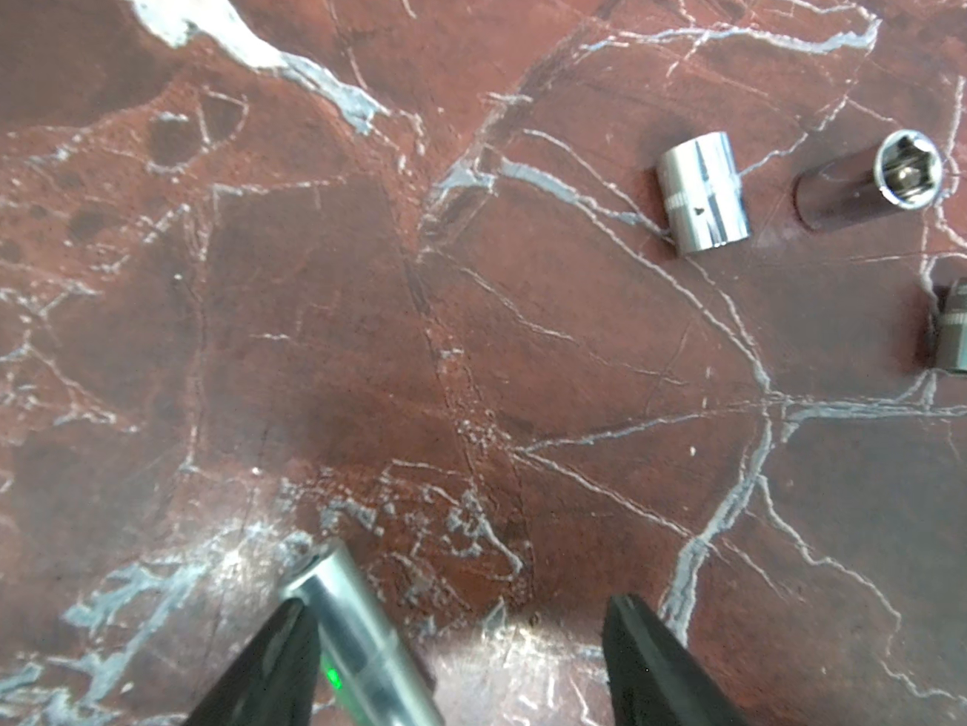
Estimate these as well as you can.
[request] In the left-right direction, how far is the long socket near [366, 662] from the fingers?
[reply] 1.6 cm left.
